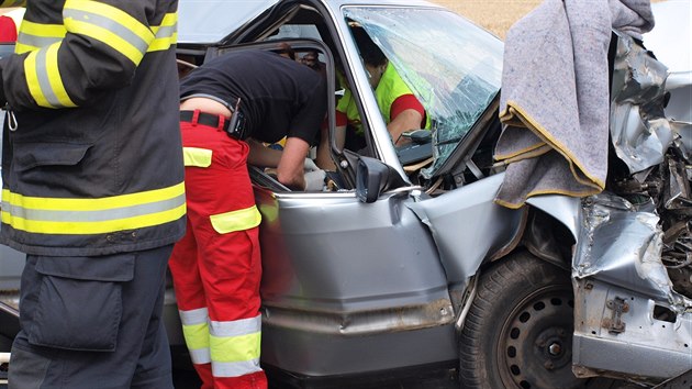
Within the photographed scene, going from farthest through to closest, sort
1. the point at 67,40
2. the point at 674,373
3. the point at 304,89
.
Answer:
the point at 304,89
the point at 674,373
the point at 67,40

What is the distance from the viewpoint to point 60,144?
2266 millimetres

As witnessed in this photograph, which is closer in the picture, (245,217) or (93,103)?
(93,103)

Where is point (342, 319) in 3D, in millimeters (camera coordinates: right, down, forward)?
(-13, 425, 3119)

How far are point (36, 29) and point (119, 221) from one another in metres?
0.52

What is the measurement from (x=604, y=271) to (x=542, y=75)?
675mm

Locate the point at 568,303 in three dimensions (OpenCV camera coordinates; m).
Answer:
(0.80, 0.39, 3.28)

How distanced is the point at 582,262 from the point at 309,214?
930mm

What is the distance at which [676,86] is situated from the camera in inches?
247

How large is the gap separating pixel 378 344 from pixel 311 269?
346 mm

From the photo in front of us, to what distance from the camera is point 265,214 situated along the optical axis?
3.32 metres

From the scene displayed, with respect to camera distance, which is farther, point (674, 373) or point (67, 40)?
point (674, 373)

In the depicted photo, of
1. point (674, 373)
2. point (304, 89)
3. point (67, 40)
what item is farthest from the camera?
point (304, 89)

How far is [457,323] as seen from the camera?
321cm

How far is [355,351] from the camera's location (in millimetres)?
3146

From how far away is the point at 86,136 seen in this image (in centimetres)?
226

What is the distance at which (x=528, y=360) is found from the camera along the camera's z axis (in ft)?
10.8

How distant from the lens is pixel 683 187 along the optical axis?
3.69 meters

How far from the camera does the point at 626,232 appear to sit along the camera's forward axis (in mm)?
3115

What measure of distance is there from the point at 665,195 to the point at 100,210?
231 cm

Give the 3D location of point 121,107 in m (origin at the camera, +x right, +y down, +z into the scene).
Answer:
(-0.56, -0.22, 2.30)

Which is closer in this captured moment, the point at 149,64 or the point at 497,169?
the point at 149,64

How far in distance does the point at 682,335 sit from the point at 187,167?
1.76 meters
